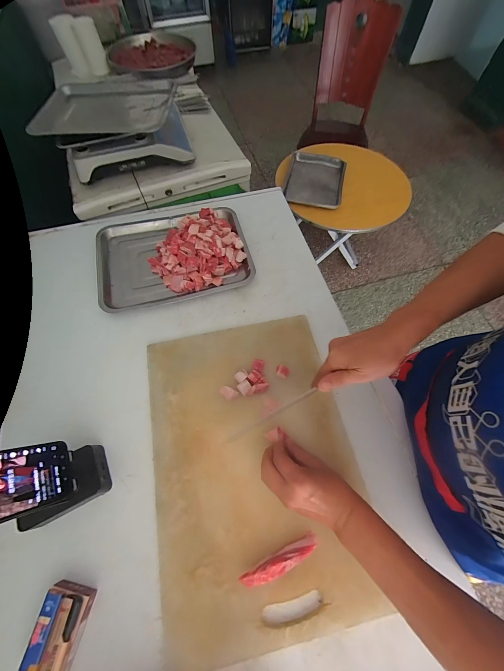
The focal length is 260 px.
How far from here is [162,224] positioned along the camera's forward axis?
66.6 centimetres

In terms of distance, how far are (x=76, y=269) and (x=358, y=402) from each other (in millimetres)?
677

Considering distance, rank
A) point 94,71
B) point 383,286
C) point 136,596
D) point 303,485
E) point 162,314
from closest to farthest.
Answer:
point 303,485 < point 136,596 < point 162,314 < point 94,71 < point 383,286

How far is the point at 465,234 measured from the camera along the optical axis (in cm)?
176.3

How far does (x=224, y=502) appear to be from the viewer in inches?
16.18

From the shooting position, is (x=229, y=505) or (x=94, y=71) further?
(x=94, y=71)

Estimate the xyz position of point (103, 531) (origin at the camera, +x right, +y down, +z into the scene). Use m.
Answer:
(-0.233, 0.307, 0.407)

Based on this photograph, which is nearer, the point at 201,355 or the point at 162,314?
the point at 201,355

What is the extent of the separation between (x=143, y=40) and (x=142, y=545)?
5.614 ft

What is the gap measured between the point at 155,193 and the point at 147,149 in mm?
104

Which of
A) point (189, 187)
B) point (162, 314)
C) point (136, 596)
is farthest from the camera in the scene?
point (189, 187)

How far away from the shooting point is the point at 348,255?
1.642 metres

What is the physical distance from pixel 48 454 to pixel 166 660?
311 millimetres

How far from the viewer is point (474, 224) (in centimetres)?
181.1

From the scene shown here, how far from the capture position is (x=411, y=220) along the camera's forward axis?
1795 millimetres

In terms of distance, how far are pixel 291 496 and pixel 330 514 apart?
2.16 inches

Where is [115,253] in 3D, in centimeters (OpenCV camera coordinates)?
(-33.0, -19.7, 62.8)

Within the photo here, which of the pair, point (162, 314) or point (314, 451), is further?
point (162, 314)

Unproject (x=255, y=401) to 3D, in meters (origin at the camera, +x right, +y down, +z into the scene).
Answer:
(0.007, 0.119, 0.469)

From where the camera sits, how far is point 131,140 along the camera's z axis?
674mm

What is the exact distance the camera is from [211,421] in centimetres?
45.7

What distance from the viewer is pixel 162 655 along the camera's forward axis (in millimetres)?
345

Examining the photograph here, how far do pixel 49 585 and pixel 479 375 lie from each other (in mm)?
646
